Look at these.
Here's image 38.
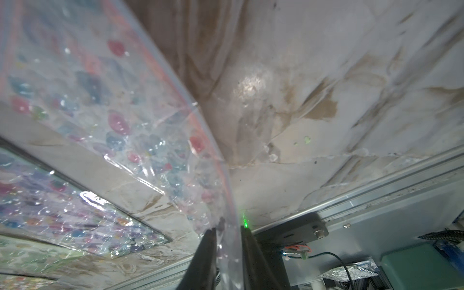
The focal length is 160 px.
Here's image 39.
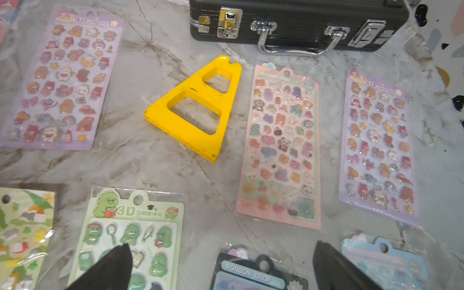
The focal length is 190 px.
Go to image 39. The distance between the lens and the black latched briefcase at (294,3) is 246 mm.
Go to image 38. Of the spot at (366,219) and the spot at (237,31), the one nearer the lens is the spot at (237,31).
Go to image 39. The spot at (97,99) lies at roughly 227 mm from the camera.
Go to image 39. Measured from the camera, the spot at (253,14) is 244 mm away.
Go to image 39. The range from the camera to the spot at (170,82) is 251 mm.
